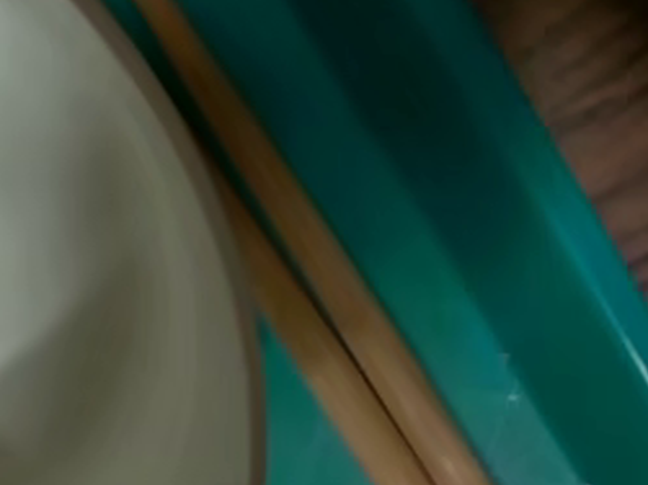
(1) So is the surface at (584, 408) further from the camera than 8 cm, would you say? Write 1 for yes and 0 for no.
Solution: 1
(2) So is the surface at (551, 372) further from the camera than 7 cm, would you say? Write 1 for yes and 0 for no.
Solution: 1
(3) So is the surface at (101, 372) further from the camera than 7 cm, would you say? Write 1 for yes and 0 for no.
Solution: 1
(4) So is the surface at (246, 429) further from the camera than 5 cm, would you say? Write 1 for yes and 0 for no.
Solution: 1
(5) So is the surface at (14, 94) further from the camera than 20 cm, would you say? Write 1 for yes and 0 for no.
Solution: 0
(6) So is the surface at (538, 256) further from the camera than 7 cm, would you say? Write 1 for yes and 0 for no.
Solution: 1
